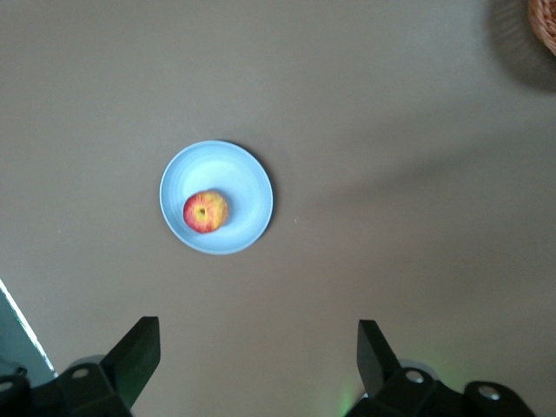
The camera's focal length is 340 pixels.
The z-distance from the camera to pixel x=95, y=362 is 11.3 centimeters.
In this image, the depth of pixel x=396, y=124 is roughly 55.9 centimeters.
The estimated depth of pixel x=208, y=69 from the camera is 55.8 centimeters.
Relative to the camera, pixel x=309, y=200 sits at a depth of 60.0 centimeters.
